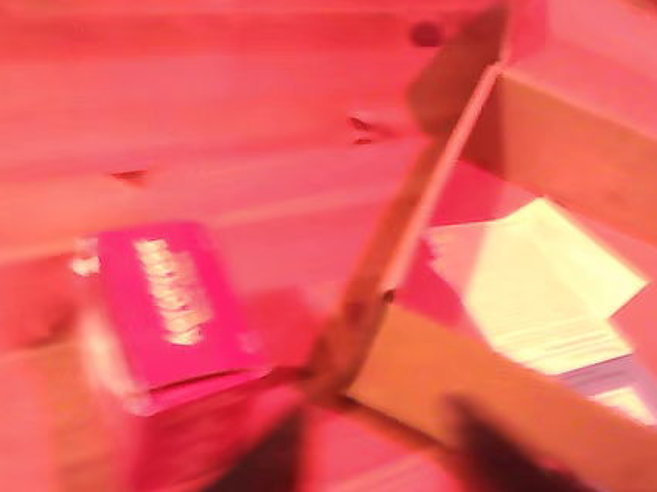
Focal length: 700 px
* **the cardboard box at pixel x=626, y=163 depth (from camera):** 0.404m
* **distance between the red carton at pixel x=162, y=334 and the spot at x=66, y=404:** 0.089m
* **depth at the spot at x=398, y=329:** 0.267m
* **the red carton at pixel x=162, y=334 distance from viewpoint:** 0.223m
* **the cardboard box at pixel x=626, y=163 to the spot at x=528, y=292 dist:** 0.103m
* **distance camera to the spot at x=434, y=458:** 0.305m
